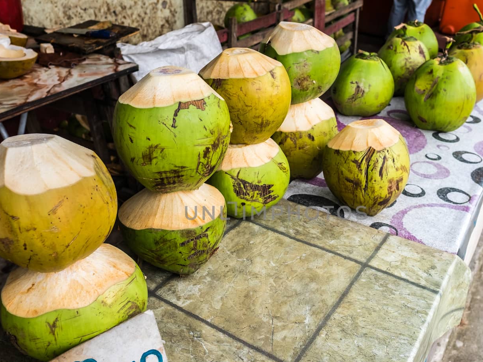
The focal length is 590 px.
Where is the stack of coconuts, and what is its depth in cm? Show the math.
Pixel: (52, 241)
Edges: (18, 135), (84, 338)
Size in pixels = √((84 − 18)² + (338 − 135)²) = 213 px
True size ≈ 25.3 cm
Depth = focal length × true size / size in pixels = 590 × 25.3 / 213 = 70.1 cm
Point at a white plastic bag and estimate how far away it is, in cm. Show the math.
Pixel: (175, 48)
Edges: (125, 59), (219, 40)
Size in pixels = √((219 − 125)² + (59 − 40)²) = 96 px
True size ≈ 28.3 cm
Depth = focal length × true size / size in pixels = 590 × 28.3 / 96 = 173.9 cm
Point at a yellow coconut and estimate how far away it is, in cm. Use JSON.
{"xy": [40, 202], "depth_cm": 65.6}
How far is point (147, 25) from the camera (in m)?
2.20
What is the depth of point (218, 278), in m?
0.95
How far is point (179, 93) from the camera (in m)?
0.79
